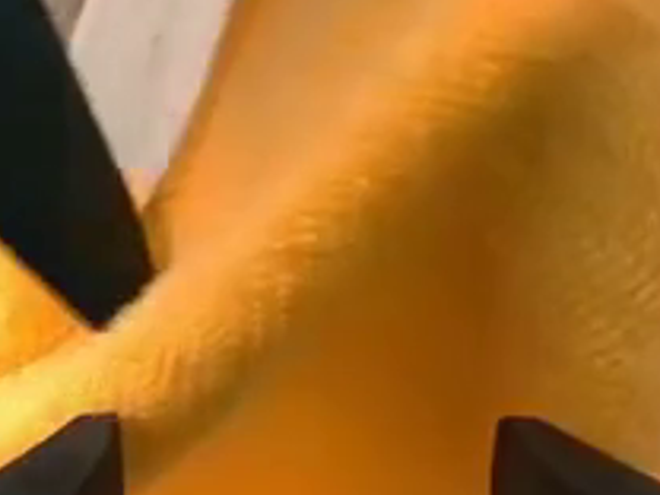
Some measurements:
depth to the spot at pixel [506, 426] ... 4.1 inches.
the spot at pixel [103, 303] or the spot at pixel [268, 293] farther away ... The spot at pixel [103, 303].
est. distance the spot at pixel [268, 293] to the spot at pixel [30, 144] ... 1.5 inches.
measured distance the spot at pixel [103, 303] to the spot at pixel [506, 426] ... 2.1 inches.
lens-to-spot at pixel [144, 322] distance ... 4.4 inches.
d(the spot at pixel [179, 401], the spot at pixel [144, 322]) ... 0.4 inches.
depth to the spot at pixel [179, 401] ... 4.3 inches.
